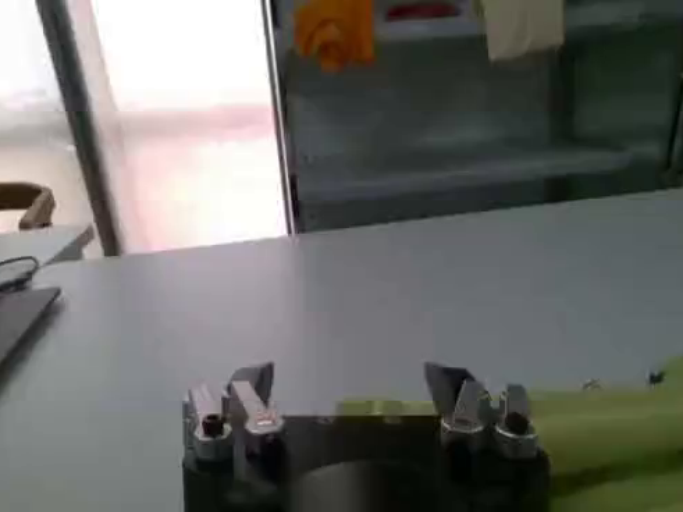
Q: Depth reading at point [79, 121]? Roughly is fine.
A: Its depth is about 5 feet.
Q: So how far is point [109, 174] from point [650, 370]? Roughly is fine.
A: ~6 feet
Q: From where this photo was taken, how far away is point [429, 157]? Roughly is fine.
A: I'd say 5 feet.
